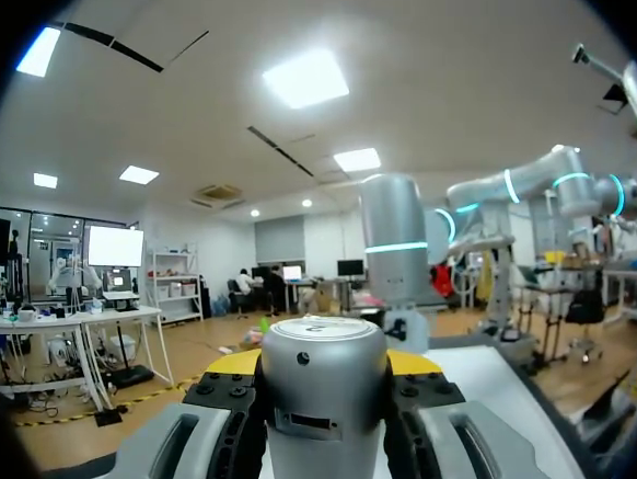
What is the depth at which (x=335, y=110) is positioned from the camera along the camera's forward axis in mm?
2191

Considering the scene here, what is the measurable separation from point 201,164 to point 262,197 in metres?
1.811

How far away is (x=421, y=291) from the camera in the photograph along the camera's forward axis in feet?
1.023

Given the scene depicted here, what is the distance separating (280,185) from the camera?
13.840ft

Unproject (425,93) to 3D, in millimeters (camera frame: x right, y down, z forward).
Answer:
(1040, -1481, 1811)

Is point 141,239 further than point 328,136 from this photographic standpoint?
No

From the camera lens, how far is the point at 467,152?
9.359 ft

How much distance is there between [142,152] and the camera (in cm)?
231.2

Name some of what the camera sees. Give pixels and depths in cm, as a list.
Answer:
- probe [323, 431]: 6.5 cm

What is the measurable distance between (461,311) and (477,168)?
2.678m

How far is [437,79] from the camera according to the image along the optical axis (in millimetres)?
1576

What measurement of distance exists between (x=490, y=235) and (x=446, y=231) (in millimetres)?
1769

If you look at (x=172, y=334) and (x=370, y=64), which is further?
(x=172, y=334)

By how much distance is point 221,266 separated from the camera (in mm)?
5368

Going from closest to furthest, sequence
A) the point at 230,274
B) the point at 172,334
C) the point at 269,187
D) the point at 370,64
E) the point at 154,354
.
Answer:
1. the point at 370,64
2. the point at 154,354
3. the point at 172,334
4. the point at 269,187
5. the point at 230,274

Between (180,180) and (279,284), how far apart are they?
322.3 cm

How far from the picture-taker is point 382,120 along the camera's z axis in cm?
234.1

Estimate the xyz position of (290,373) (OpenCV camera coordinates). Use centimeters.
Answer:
(-1.0, 4.7, 7.3)
